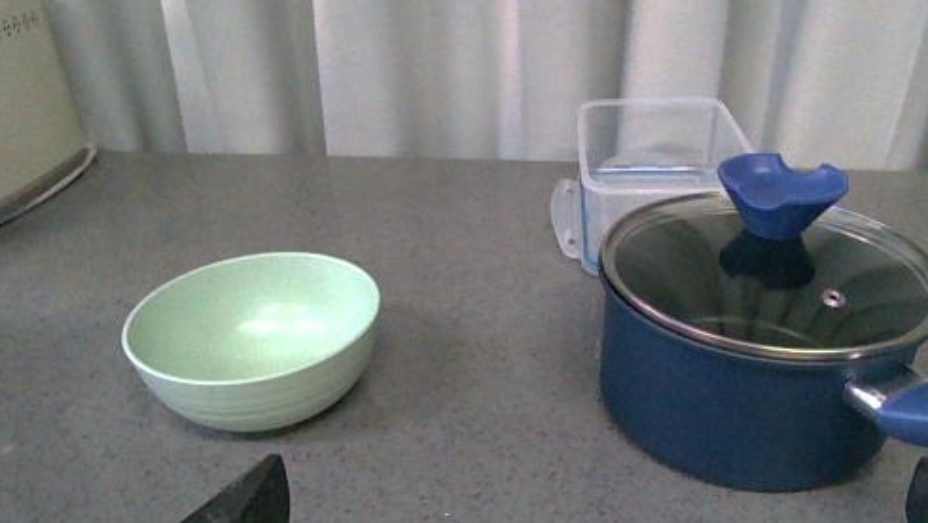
Would the gripper be moving toward the green bowl near (249, 343) if it traveled left? Reply YES or NO.
YES
In terms of the image's left and right, which way does the long handle near (923, 412) go to reach the green bowl near (249, 343)?
left
depth check: moving the green bowl near (249, 343) to the long handle near (923, 412), does it go closer to the camera or farther from it?
closer
